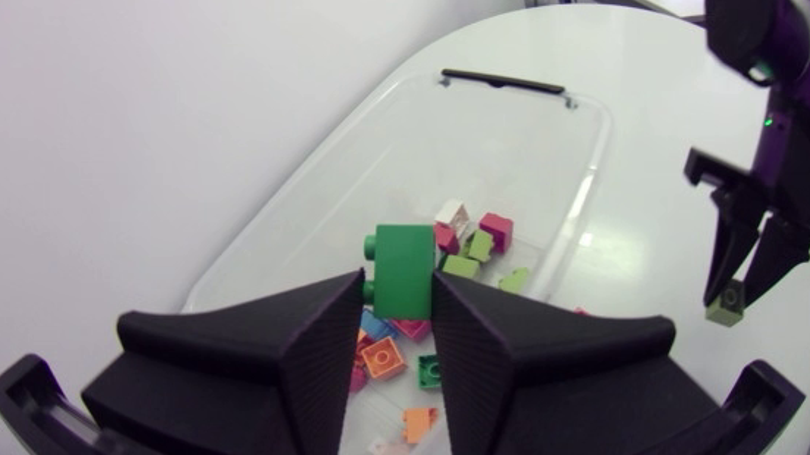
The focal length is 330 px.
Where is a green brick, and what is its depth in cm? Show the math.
Position in the image: (401, 245)
Edges: (399, 225), (399, 317)
Size in the image = 317 − 225 = 92 px
Physical size ≈ 2.8 cm
Distance from the camera = focal length × physical size ÷ size in the image = 330 × 2.8 ÷ 92 = 10.0 cm
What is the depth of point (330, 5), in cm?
54.0
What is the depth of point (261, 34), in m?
0.457
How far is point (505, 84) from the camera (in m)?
0.234
